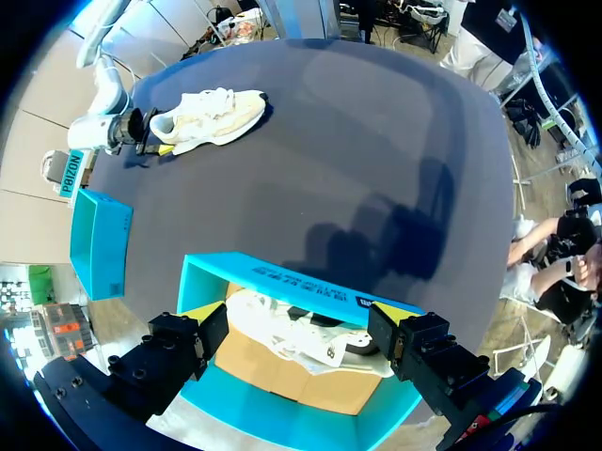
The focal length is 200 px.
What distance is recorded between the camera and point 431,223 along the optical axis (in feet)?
1.009

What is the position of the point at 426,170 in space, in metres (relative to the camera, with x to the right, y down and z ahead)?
(0.245, -0.115, 0.315)

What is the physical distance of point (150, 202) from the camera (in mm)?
436

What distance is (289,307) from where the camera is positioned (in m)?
0.278

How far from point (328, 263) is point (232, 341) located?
10.24 inches

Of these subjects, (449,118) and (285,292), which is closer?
(285,292)

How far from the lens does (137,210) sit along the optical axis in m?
0.448

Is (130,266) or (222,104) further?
(130,266)

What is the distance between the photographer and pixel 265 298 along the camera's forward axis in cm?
28.0

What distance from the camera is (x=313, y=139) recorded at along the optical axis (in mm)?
360

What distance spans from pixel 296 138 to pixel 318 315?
321 millimetres

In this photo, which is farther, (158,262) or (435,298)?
(158,262)

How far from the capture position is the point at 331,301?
0.755 ft

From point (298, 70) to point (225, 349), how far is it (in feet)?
2.229

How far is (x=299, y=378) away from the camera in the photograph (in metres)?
0.323

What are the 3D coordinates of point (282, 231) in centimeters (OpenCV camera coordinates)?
(-3.0, 0.3, 35.8)

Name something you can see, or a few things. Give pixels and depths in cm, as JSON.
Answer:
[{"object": "table shoe", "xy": [213, 113], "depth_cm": 32.7}, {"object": "boxed shoe", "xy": [310, 338], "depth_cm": 23.7}]

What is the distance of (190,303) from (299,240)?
0.213m
